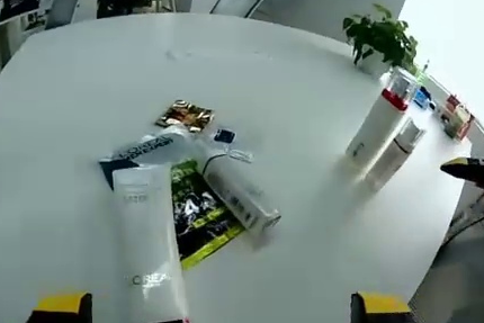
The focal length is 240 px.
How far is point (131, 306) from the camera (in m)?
0.142
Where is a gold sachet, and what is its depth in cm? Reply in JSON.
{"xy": [185, 114], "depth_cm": 31.8}
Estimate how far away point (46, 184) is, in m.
0.208
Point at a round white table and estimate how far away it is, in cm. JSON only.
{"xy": [61, 89], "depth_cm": 32.3}
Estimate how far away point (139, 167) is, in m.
0.236
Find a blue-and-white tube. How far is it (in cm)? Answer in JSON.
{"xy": [142, 150], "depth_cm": 25.8}
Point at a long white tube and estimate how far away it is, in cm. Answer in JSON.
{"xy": [153, 269], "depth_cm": 16.2}
